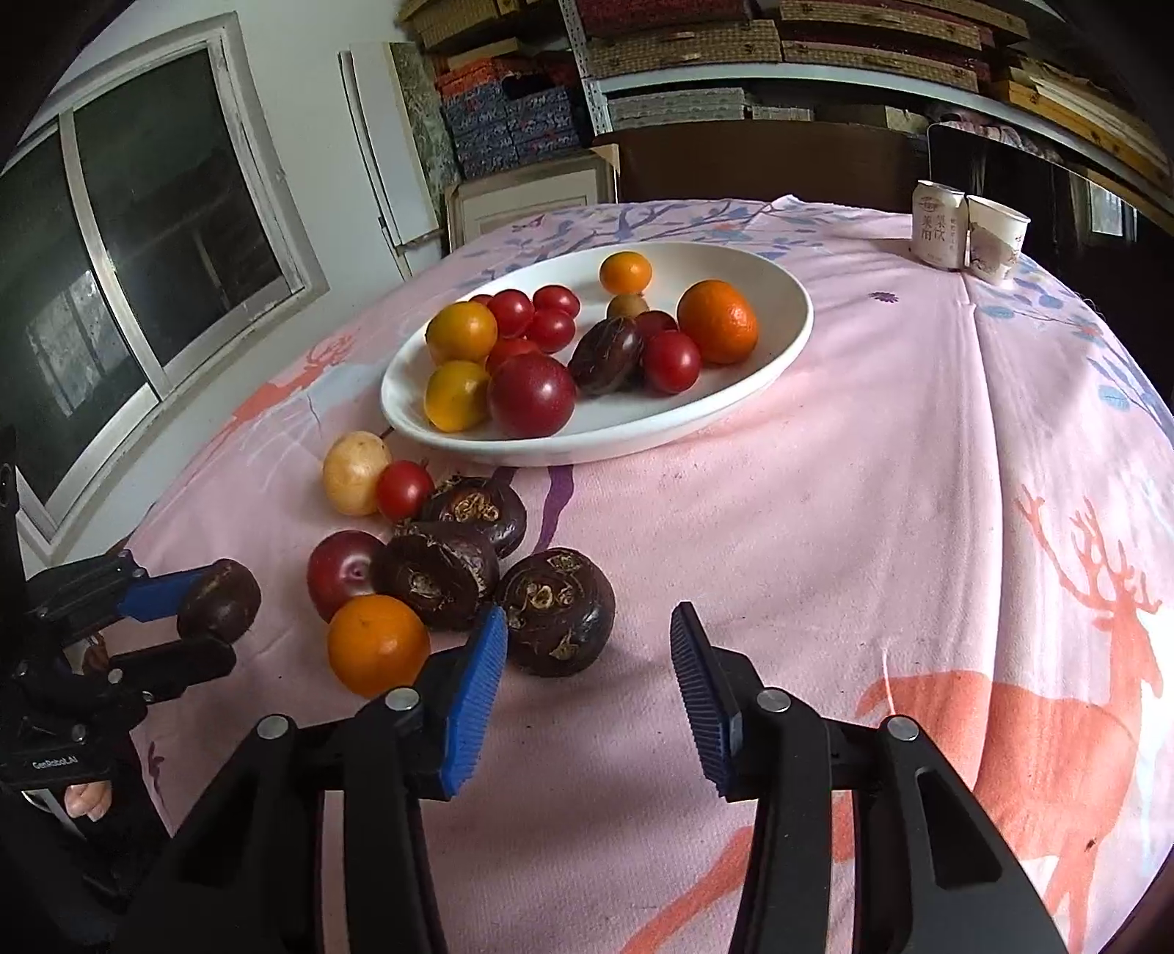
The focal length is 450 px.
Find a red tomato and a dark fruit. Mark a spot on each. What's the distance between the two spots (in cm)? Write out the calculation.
Red tomato: pixel (670, 359), depth ≈ 20.0 cm
Dark fruit: pixel (556, 597), depth ≈ 13.3 cm
Difference across the image ≈ 10.6 cm
Depth difference = 20.0 - 13.3 = 6.7 cm
Straight-line distance = √(difference across the image² + depth difference²) = √(10.6² + 6.7²) = 12.5 cm
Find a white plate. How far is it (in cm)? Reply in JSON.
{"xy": [670, 419], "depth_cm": 15.9}
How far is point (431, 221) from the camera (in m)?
1.34
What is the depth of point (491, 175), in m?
1.22
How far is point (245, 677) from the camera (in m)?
0.15
